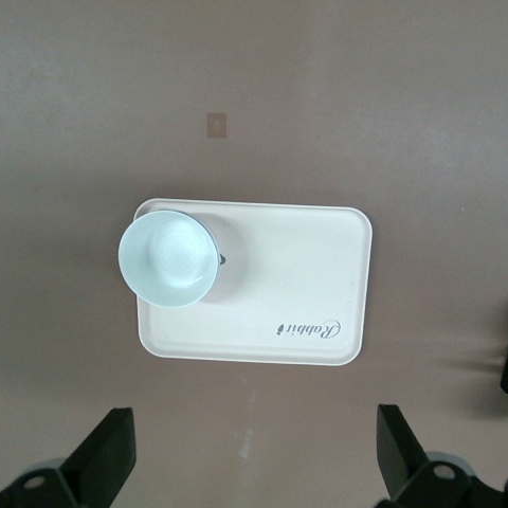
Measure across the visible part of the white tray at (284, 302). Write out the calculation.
Actual span: about 22.3 cm
Edges: (246, 361), (254, 204)
Span in the image = sqrt((254 - 246)^2 + (361 - 204)^2) = 157 px
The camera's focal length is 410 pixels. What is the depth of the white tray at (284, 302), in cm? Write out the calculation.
Distance = focal length * actual span / span in the image = 410 * 22.3 / 157 = 58.2 cm
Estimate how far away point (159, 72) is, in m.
0.49
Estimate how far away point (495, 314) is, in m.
0.56
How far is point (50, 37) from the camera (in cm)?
48.6
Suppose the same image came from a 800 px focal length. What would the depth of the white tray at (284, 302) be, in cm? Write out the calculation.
Distance = focal length * actual span / span in the image = 800 * 22.3 / 157 = 113.6 cm
